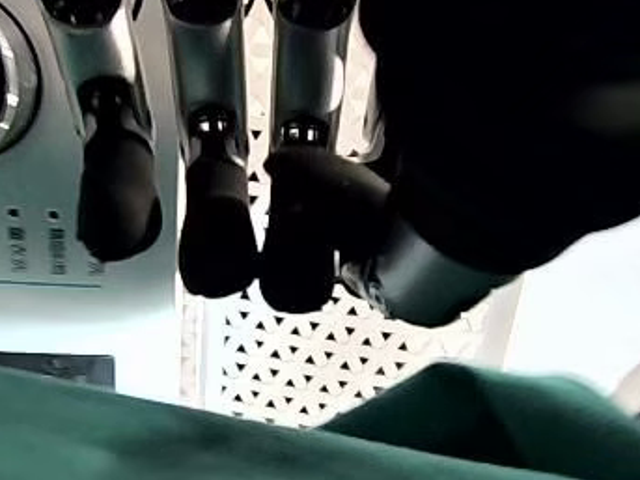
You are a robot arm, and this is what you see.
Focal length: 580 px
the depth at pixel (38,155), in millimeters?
~209 millimeters
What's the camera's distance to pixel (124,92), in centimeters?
~13.1 centimeters
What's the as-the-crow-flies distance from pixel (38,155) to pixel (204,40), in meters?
~0.109 meters
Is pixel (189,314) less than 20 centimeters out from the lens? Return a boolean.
False
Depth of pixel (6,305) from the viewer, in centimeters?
~22.6 centimeters
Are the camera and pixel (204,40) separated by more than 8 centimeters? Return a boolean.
True
